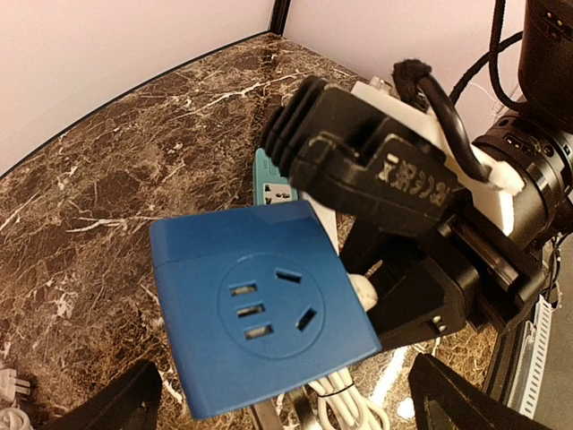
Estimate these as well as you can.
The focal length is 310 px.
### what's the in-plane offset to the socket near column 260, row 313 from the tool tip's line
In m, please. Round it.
0.01 m to the left / 0.03 m up

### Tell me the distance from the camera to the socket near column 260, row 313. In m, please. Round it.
0.08 m

